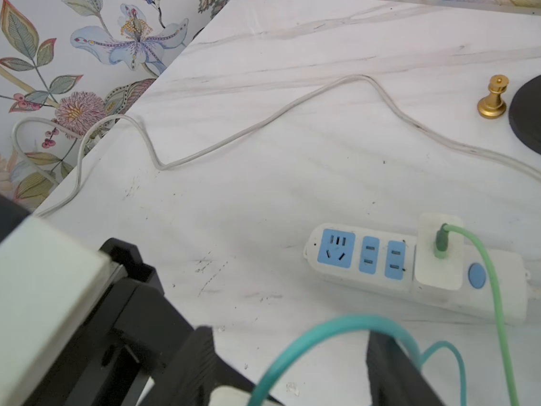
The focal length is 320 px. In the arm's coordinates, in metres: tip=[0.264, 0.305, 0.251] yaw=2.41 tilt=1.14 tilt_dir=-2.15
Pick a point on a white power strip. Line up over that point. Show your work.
White power strip: at (389, 264)
Spot straight below the gripper: (378, 402)
Gap right in the image ≈ 0.029 m
Gap up in the image ≈ 0.098 m
Image right, in the arm's axes = (cos(yaw), sin(yaw)) = (cos(2.41), sin(2.41)) = (-0.744, 0.668)
Image up, in the arm's axes = (-sin(yaw), cos(yaw)) = (-0.668, -0.744)
Move = gap right · image right + gap up · image up = 0.029 · (-0.744, 0.668) + 0.098 · (-0.668, -0.744) = (-0.087, -0.054) m
Target = tip + move = (0.264, 0.305) + (-0.087, -0.054) = (0.177, 0.251) m
Distance to move = √((-0.087)² + (-0.054)²) = 0.102 m
Already lined up (within 0.02 m)? 0.102 ≥ 0.02, so no
